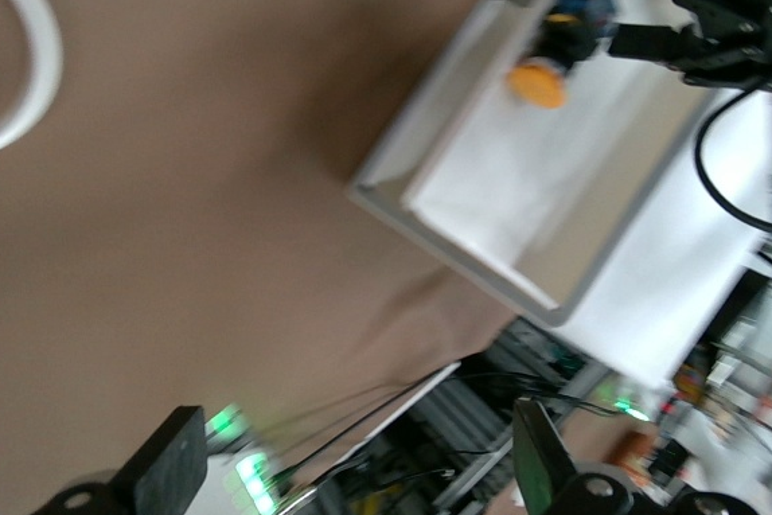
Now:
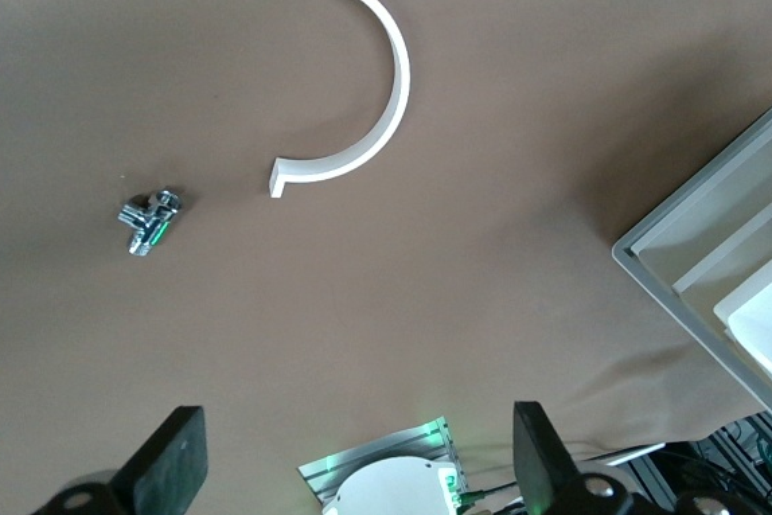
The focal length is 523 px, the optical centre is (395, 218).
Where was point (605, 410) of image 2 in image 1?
[394, 348]
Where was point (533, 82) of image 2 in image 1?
[213, 21]
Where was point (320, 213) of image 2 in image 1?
out of view
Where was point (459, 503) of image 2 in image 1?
[274, 486]
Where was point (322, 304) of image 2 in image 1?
[29, 318]
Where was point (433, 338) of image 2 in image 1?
[189, 322]
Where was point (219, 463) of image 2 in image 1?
out of view
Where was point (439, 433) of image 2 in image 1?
[233, 423]
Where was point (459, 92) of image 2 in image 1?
[127, 38]
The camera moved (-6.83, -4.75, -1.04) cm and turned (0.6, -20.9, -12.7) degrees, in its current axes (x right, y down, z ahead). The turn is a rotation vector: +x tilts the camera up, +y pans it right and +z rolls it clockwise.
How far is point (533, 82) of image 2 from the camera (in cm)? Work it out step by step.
Match in image 1: (213, 21)
Lens distortion: small
With the camera's turn undone = (213, 21) rotated by (-0.6, 20.9, 12.7) degrees = (454, 22)
Disparity in x = 454 − 533 = -79 px
Pixels from centre = 454 − 395 = 59 px
Depth = (focal length × move right − pixels from centre × move ahead) / disparity = (523 × (-6.83) − 59 × (-1.04)) / (-79) = (-3572.09 − (-61.36)) / (-79) = -3510.73 / (-79) = 44.4 cm
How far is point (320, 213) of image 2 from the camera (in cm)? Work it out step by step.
Match in image 1: out of view, so can't triangulate
Depth ≈ 45.8 cm
